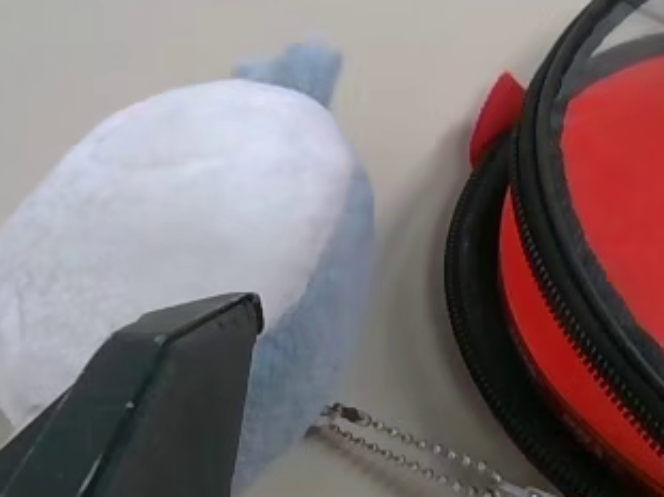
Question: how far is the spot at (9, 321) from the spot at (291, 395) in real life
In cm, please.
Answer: 4.5 cm

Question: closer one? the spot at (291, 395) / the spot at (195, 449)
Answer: the spot at (195, 449)

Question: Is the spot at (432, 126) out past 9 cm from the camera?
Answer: yes

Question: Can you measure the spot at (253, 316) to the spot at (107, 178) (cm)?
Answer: 5.4 cm

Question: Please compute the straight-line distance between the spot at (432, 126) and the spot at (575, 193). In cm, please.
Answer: 6.5 cm

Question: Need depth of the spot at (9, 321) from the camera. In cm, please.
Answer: 14.1 cm

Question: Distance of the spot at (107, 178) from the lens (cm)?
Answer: 14.9 cm

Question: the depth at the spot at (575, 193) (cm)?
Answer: 16.2 cm

